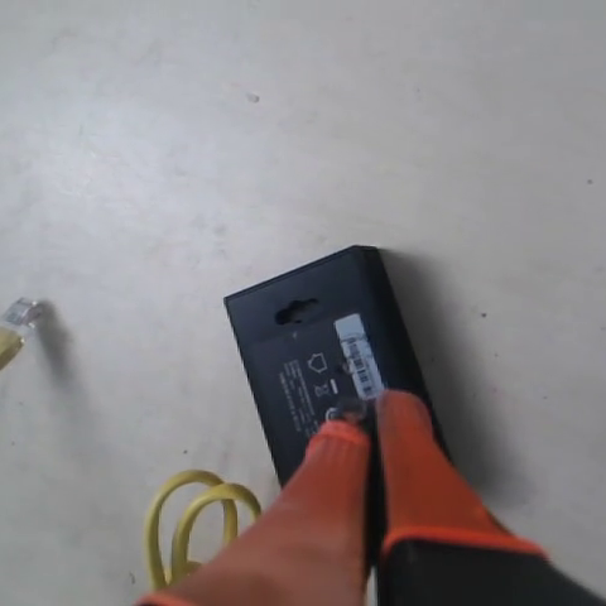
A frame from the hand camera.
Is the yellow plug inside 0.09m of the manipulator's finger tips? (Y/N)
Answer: N
